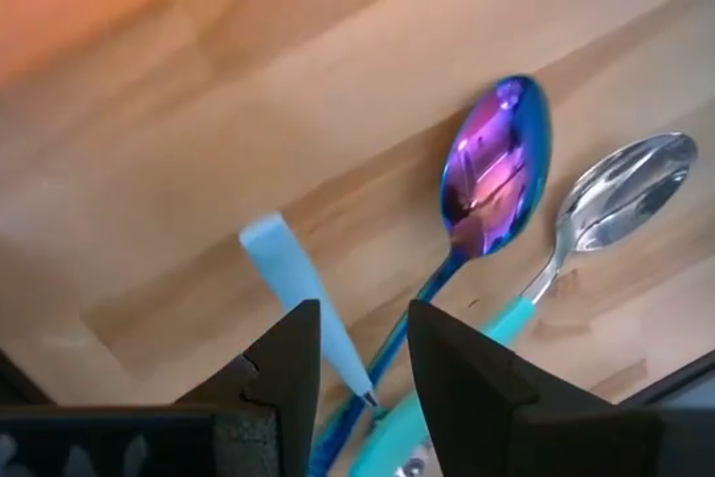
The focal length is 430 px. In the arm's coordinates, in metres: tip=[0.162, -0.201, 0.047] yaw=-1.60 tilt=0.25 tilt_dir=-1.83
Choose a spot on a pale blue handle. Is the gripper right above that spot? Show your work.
Pale blue handle: pixel (284, 265)
Where the gripper would land: (317, 234)
Error right in the picture ~ -0.014 m
Error up in the picture ~ -0.009 m
Picture right, in the arm's axes = (cos(yaw), sin(yaw)) = (cos(-1.60), sin(-1.60)) = (-0.029, -1.000)
Picture up, in the arm's axes = (-sin(yaw), cos(yaw)) = (1.000, -0.029)
Move = error right * picture right + error up * picture up = -0.014 * (-0.029, -1.000) + (-0.009) * (1.000, -0.029) = (-0.009, 0.014) m
Target = tip + move = (0.162, -0.201) + (-0.009, 0.014) = (0.153, -0.187) m
Length of the move = sqrt((-0.009)**2 + 0.014**2) = 0.017 m
Lined up (within 0.02 m)? 0.017 < 0.02, so yes
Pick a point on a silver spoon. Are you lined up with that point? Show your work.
Silver spoon: pixel (628, 192)
Where the gripper would land: (317, 234)
Error right in the picture ~ 0.130 m
Error up in the picture ~ 0.010 m
Picture right, in the arm's axes = (cos(yaw), sin(yaw)) = (cos(-1.60), sin(-1.60)) = (-0.029, -1.000)
Picture up, in the arm's axes = (-sin(yaw), cos(yaw)) = (1.000, -0.029)
Move = error right * picture right + error up * picture up = 0.130 * (-0.029, -1.000) + 0.010 * (1.000, -0.029) = (0.006, -0.130) m
Target = tip + move = (0.162, -0.201) + (0.006, -0.130) = (0.168, -0.331) m
Length of the move = sqrt(0.006**2 + (-0.130)**2) = 0.130 m
Lined up (within 0.02 m)? 0.130 >= 0.02, so no
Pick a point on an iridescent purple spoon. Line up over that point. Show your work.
Iridescent purple spoon: pixel (497, 158)
Where the gripper would land: (317, 234)
Error right in the picture ~ 0.061 m
Error up in the picture ~ 0.028 m
Picture right, in the arm's axes = (cos(yaw), sin(yaw)) = (cos(-1.60), sin(-1.60)) = (-0.029, -1.000)
Picture up, in the arm's axes = (-sin(yaw), cos(yaw)) = (1.000, -0.029)
Move = error right * picture right + error up * picture up = 0.061 * (-0.029, -1.000) + 0.028 * (1.000, -0.029) = (0.026, -0.062) m
Target = tip + move = (0.162, -0.201) + (0.026, -0.062) = (0.188, -0.263) m
Length of the move = sqrt(0.026**2 + (-0.062)**2) = 0.067 m
Lined up before moving (within 0.02 m)? 0.067 >= 0.02, so no
